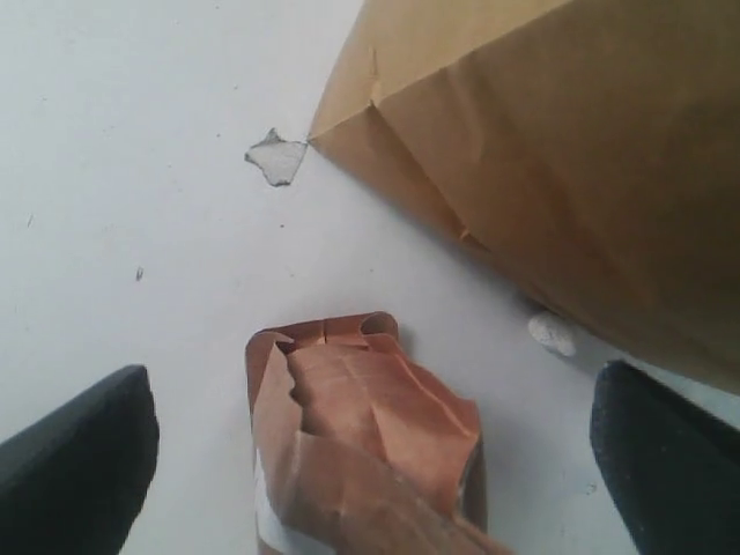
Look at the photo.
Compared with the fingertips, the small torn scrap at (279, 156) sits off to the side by 4cm left.
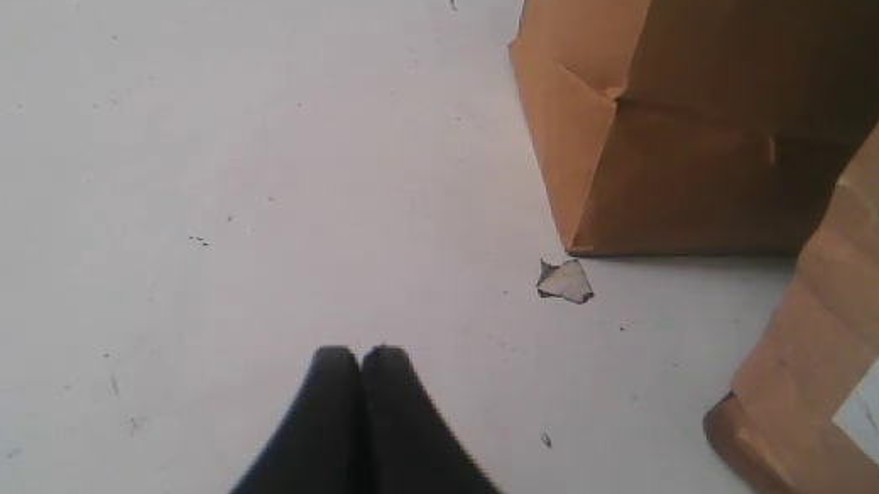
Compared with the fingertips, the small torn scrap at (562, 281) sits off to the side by 8cm right.
